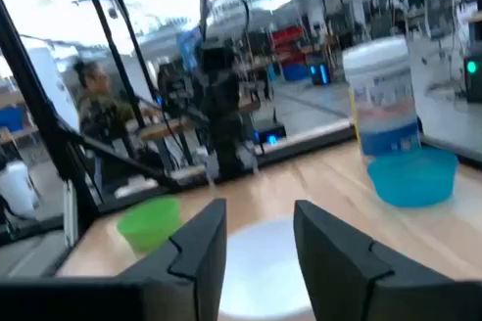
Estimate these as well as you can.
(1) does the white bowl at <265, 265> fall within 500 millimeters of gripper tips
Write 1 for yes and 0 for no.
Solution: 1
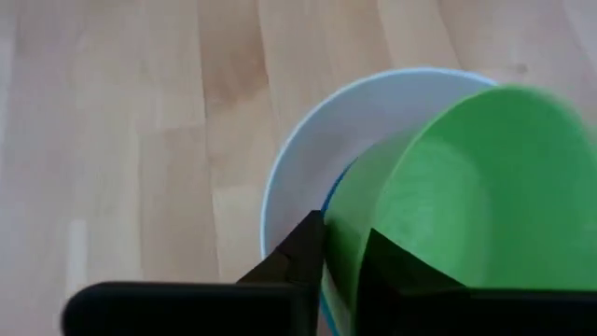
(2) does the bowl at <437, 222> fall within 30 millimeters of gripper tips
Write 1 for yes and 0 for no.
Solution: 0
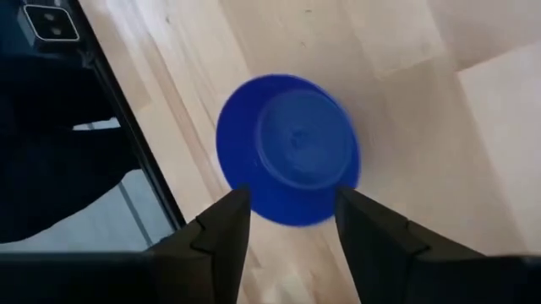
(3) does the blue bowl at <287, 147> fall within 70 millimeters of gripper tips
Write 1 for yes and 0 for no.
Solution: 0
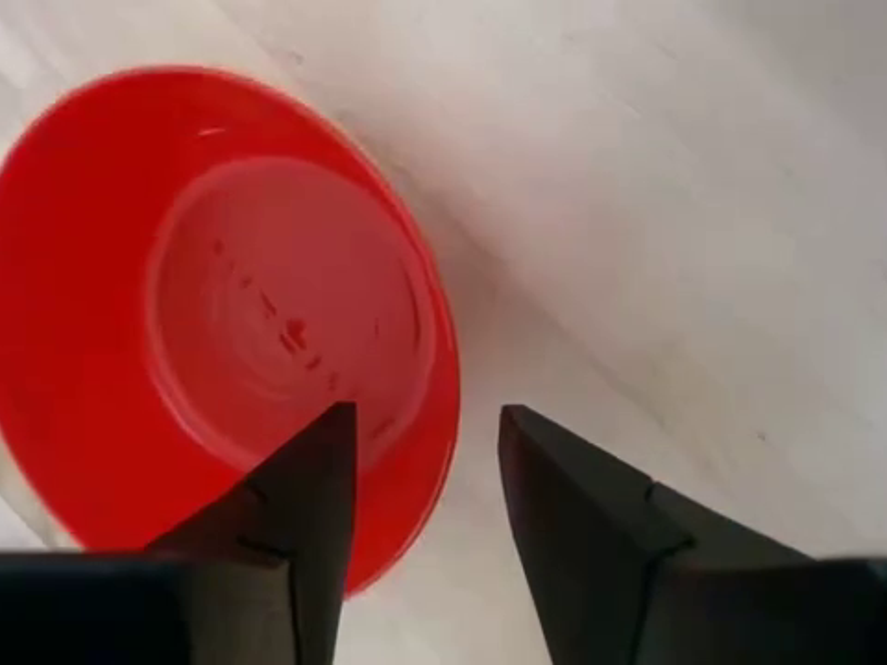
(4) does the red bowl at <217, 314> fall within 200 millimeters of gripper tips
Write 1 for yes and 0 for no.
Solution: 1
